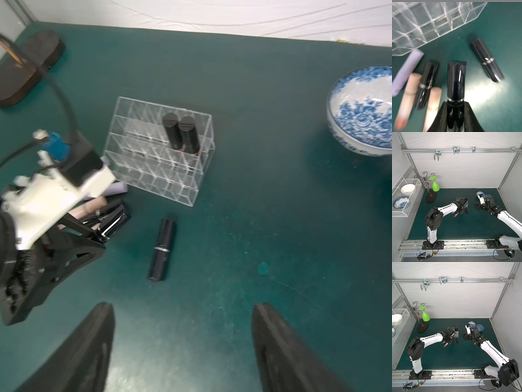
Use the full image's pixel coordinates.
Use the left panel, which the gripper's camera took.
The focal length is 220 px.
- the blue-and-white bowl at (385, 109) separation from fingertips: 37.6 centimetres
